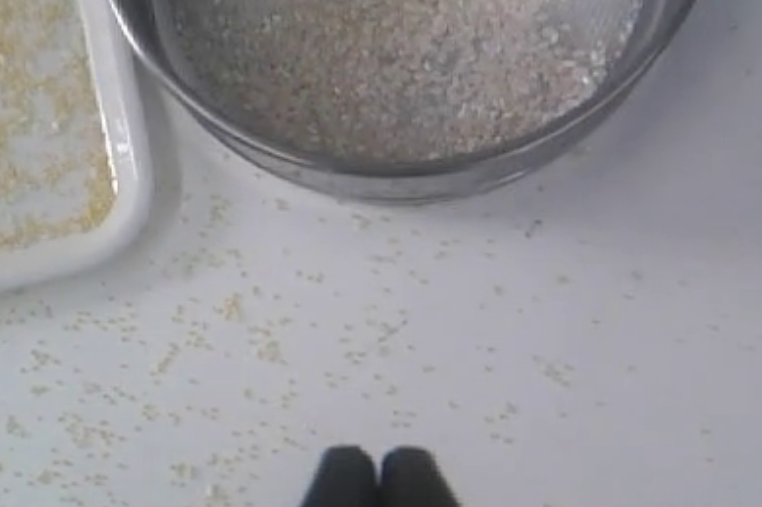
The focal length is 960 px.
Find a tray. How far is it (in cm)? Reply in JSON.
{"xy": [59, 220], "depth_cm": 34.7}
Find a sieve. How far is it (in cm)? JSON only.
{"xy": [386, 40], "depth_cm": 34.9}
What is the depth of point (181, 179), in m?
0.349
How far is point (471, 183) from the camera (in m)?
0.311
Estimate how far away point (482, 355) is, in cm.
32.6
